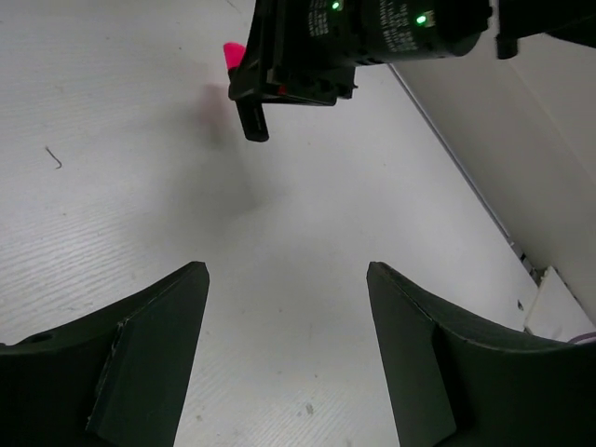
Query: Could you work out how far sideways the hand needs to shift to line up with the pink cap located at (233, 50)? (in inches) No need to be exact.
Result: 2 inches to the left.
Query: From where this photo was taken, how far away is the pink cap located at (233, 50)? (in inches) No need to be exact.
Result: 14 inches.
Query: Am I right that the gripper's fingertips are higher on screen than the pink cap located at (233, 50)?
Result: No.
